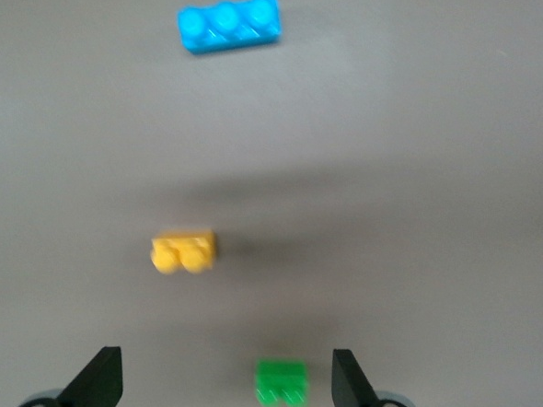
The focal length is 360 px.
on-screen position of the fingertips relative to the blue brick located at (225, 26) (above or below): below
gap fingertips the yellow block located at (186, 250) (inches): 10
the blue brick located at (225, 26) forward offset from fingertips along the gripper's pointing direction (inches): 7
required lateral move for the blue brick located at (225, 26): left
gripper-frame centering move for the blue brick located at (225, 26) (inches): 1 left, 9 up
